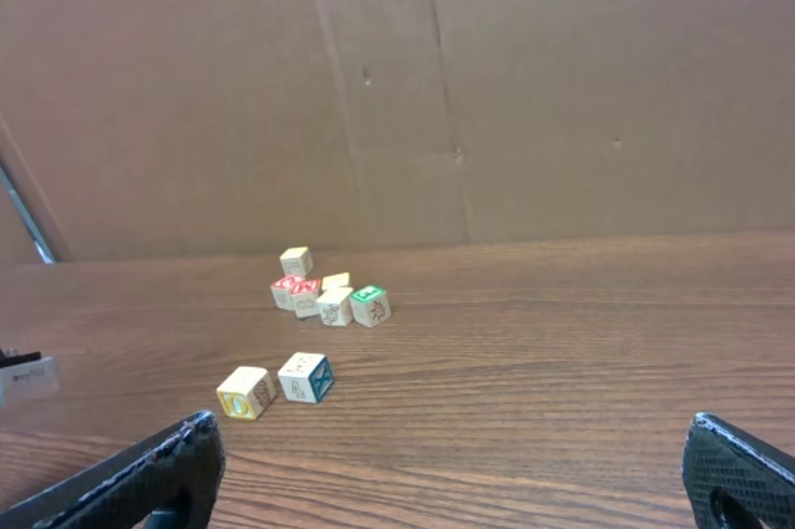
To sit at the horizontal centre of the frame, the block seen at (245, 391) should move right.
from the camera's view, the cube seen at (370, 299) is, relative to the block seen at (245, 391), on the right.
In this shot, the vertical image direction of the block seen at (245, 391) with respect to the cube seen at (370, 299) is down.
